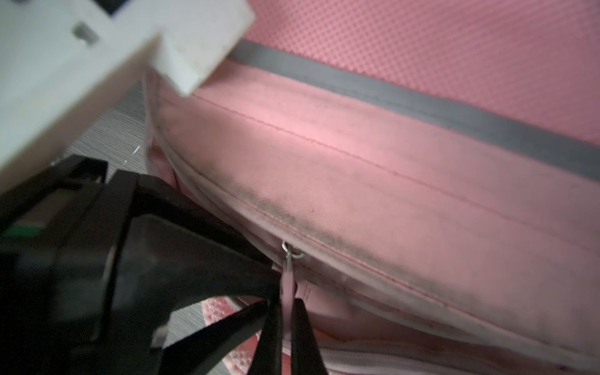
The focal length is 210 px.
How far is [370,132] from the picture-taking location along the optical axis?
6.4cm

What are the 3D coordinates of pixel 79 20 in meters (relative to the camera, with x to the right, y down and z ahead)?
(-0.053, -0.040, 0.053)

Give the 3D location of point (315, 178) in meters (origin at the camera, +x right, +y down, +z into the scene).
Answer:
(0.009, -0.003, 0.070)

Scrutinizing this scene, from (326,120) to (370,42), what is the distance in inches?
0.88

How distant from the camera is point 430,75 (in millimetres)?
56

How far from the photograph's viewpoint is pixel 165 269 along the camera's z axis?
0.222 feet

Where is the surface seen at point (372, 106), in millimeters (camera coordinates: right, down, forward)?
(26, -23, 63)

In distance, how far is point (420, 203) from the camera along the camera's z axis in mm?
62

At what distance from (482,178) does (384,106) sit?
33 millimetres

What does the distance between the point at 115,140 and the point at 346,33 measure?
0.777 feet

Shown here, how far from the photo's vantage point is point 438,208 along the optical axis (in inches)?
2.40

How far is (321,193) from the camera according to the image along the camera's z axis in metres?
0.070

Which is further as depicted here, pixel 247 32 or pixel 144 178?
pixel 144 178

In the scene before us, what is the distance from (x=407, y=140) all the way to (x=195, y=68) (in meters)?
0.065

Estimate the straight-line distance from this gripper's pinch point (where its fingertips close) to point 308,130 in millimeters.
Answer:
73

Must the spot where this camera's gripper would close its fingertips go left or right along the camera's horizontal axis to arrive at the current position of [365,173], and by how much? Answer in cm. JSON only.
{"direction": "right", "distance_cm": 2.5}

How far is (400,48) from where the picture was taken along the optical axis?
0.185 ft

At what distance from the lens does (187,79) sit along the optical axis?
0.205 feet

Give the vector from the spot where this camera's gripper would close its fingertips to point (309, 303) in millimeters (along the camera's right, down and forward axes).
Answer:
(12, 4, 13)

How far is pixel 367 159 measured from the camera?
0.213 ft

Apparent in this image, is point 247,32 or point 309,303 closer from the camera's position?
point 247,32

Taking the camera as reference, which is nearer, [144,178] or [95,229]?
[95,229]

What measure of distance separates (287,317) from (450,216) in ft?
0.224
